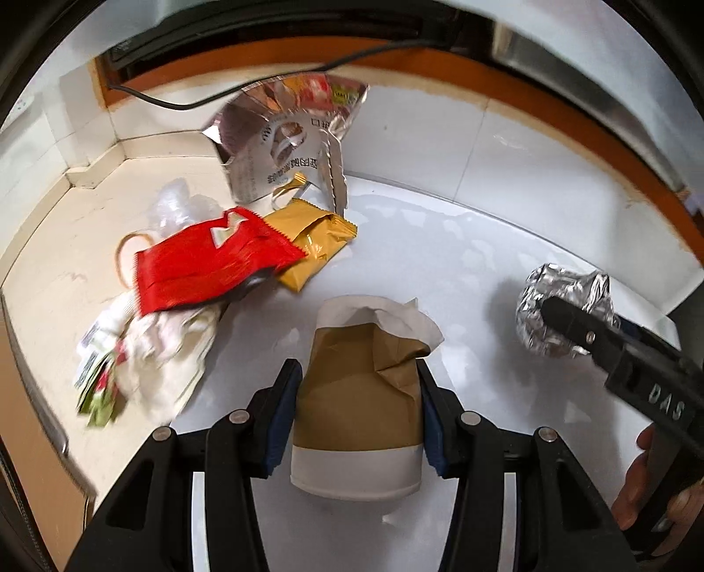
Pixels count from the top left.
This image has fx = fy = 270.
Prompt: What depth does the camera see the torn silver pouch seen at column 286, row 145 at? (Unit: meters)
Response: 0.195 meters

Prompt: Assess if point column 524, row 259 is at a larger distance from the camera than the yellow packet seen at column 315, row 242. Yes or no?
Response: yes

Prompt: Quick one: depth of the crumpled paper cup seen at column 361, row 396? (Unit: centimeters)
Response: 9.5 centimeters

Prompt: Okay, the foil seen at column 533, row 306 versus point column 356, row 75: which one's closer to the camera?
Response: the foil seen at column 533, row 306

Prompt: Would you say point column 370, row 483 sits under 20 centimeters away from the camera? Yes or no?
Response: yes

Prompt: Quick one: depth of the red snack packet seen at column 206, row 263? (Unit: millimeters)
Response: 143 millimeters

